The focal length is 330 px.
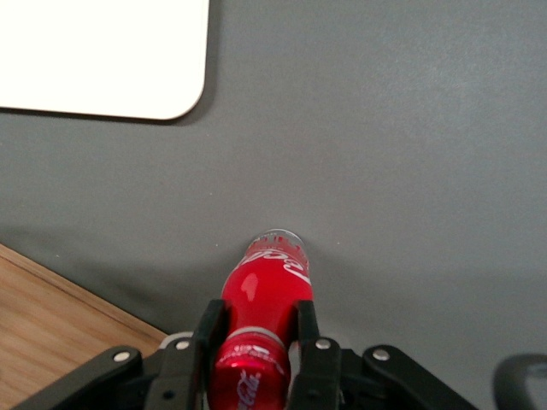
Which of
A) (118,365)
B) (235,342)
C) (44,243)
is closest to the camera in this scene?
(118,365)

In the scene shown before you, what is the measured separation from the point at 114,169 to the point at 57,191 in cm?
5.7

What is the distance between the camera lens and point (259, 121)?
0.923 ft

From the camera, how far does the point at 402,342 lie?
29.8 centimetres

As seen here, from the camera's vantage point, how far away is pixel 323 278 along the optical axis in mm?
294

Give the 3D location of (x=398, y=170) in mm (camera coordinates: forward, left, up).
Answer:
(282, -104, 30)

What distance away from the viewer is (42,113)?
286 mm

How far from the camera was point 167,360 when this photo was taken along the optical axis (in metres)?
0.100

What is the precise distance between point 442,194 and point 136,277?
0.282m

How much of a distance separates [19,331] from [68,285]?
2.03 inches

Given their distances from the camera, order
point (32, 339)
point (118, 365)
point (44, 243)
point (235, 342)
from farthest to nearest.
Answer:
point (44, 243)
point (32, 339)
point (235, 342)
point (118, 365)

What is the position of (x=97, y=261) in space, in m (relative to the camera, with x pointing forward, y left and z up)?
(0.298, 0.164, -0.051)

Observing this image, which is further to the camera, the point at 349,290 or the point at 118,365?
the point at 349,290

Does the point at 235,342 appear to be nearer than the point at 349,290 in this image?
Yes

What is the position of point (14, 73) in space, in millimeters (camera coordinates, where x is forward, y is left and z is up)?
(281, 226, 114)

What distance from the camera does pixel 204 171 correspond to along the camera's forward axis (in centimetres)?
28.7

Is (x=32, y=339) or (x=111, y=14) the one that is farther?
(x=111, y=14)

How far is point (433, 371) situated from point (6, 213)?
0.416 metres

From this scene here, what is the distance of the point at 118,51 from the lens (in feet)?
0.907

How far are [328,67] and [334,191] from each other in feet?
0.345

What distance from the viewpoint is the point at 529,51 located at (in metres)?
0.270

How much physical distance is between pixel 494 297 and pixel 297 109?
9.48 inches

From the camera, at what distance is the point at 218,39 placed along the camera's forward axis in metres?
0.275
